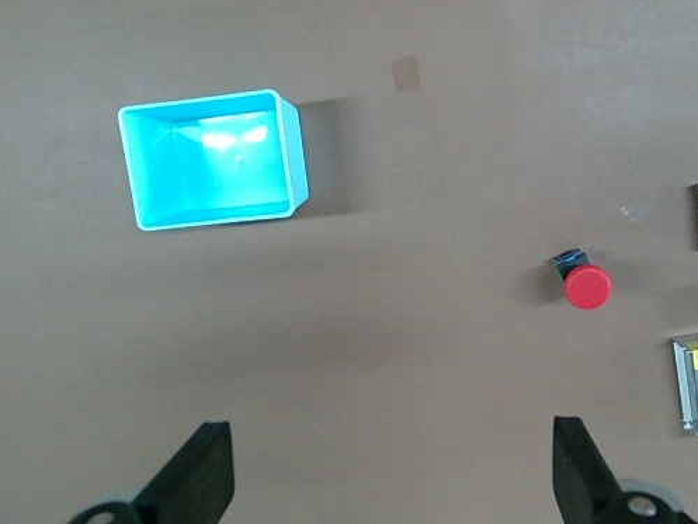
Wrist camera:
What advance is still needed to bring the fingertips level with the red button?
A) 0.45 m
B) 0.29 m
Answer:
B)
Is the red button located at the right of the gripper, in this picture?
A) No
B) Yes
Answer:
B)
